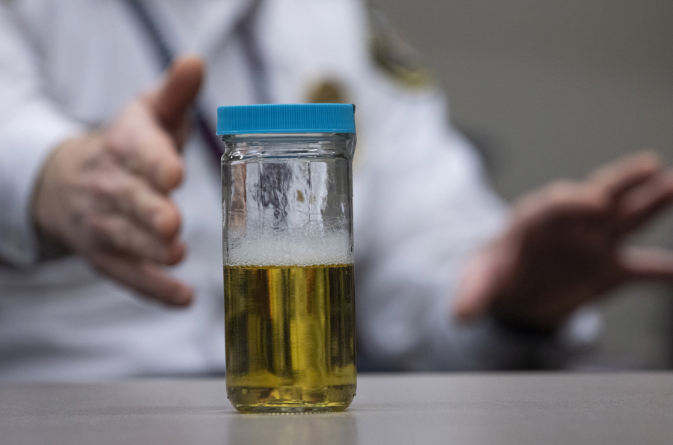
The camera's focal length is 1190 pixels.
### How far is the glass jar from me, looking through this camera? Round it.
55 cm

### Please tell me the depth of the white foam as seen from the camera. Round it.
55 cm

### Estimate how far from the lens the point at (170, 170) is. Round it.
73 cm

### What's the depth of the yellow liquid in this frame? Round it.
54 cm

### Depth to the blue plastic lid, please. Round it.
54 cm

### How far into the scene is the point at (241, 297), counting from the camera? Round it.
55 cm

### How far away does the point at (272, 127) sit from the point where this was shot? Round it.
55 cm

### How far is the blue plastic lid seen at (286, 118) to the glass jar seen at (287, 257)? Round it.
6 cm

